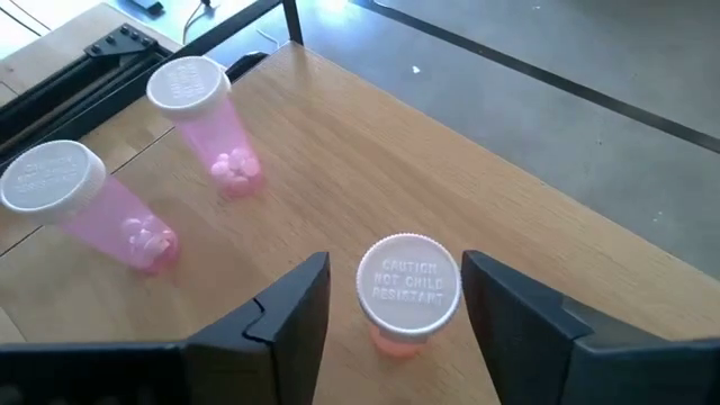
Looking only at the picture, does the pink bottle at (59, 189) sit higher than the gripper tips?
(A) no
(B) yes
(B) yes
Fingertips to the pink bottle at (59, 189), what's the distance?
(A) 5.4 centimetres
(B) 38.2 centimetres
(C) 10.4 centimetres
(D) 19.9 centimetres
(C) 10.4 centimetres
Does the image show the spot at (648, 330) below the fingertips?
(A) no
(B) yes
(B) yes
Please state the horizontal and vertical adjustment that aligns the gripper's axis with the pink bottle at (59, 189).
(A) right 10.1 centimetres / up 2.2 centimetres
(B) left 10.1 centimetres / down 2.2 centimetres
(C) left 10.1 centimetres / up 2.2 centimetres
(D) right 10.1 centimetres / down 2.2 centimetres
(C) left 10.1 centimetres / up 2.2 centimetres
